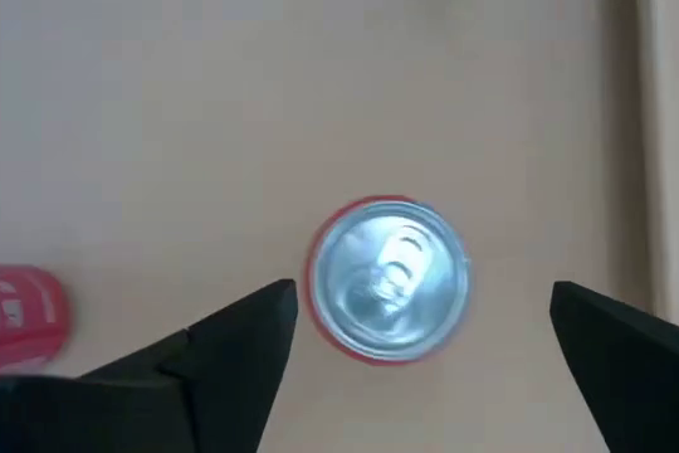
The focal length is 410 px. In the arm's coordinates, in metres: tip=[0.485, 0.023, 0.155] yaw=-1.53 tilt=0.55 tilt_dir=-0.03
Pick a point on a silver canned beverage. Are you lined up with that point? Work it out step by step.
Silver canned beverage: at (387, 264)
Where the gripper would land: (413, 299)
Gap right in the image ≈ -0.010 m
Gap up in the image ≈ 0.011 m
Image right, in the arm's axes = (cos(yaw), sin(yaw)) = (cos(-1.53), sin(-1.53)) = (0.041, -0.999)
Image up, in the arm's axes = (-sin(yaw), cos(yaw)) = (0.999, 0.041)
Move = gap right × image right + gap up × image up = -0.010 × (0.041, -0.999) + 0.011 × (0.999, 0.041) = (0.011, 0.010) m
New position = tip + move = (0.485, 0.023) + (0.011, 0.010) = (0.496, 0.033) m
Length of the move = √(0.011² + 0.010²) = 0.015 m
Lined up (within 0.02 m)? 0.015 < 0.02, so yes
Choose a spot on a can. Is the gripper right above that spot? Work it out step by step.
Can: at (24, 301)
Where the gripper would land: (413, 299)
Gap right in the image ≈ -0.194 m
Gap up in the image ≈ -0.002 m
Image right, in the arm's axes = (cos(yaw), sin(yaw)) = (cos(-1.53), sin(-1.53)) = (0.041, -0.999)
Image up, in the arm's axes = (-sin(yaw), cos(yaw)) = (0.999, 0.041)
Move = gap right × image right + gap up × image up = -0.194 × (0.041, -0.999) + (-0.002) × (0.999, 0.041) = (-0.010, 0.194) m
New position = tip + move = (0.485, 0.023) + (-0.010, 0.194) = (0.475, 0.217) m
Length of the move = √((-0.010)² + 0.194²) = 0.194 m
Lined up (within 0.02 m)? 0.194 ≥ 0.02, so no
